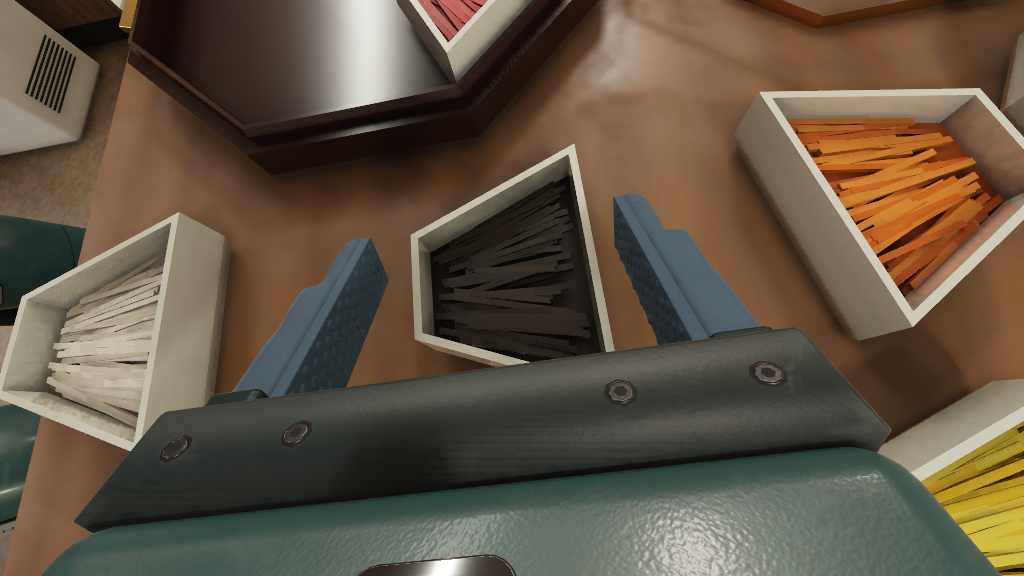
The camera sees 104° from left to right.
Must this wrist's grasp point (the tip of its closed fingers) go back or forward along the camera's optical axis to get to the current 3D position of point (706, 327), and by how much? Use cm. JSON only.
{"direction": "back", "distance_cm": 6.8}

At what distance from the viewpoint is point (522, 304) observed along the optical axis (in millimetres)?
165

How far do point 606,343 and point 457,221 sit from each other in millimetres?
78

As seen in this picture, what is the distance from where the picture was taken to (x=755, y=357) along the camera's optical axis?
0.197ft

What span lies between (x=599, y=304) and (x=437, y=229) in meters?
0.072

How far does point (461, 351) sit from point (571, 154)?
92 mm

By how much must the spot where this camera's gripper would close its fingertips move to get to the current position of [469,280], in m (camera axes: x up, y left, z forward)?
(-0.015, 0.011, 0.019)

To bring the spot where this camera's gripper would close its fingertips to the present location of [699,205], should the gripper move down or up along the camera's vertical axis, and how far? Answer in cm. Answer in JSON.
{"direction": "up", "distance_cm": 2.1}

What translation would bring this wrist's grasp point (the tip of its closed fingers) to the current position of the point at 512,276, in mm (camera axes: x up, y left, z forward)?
(-13, -7, 17)

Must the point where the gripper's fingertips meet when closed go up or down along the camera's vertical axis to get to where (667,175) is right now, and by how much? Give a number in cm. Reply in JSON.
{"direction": "up", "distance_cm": 3.7}

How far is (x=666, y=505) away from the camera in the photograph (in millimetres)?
45

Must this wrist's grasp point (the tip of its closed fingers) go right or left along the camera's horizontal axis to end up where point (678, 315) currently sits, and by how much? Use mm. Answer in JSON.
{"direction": "right", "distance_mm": 43}

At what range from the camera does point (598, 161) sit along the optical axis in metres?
0.205

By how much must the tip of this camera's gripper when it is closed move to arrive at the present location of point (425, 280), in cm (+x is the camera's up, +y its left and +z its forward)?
(-1.5, 2.9, 1.6)

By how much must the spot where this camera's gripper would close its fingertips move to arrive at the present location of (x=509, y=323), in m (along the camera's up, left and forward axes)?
(-0.032, -0.006, 0.011)

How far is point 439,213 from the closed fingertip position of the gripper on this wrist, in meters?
0.067

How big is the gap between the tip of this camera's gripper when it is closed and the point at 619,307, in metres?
0.068

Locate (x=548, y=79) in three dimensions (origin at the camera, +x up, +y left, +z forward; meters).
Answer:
(0.115, -0.020, 0.224)

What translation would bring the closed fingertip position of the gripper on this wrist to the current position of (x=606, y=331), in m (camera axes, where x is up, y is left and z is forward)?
(-0.033, -0.040, -0.007)

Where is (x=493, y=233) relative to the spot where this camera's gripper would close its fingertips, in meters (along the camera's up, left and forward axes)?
(0.006, 0.001, 0.025)
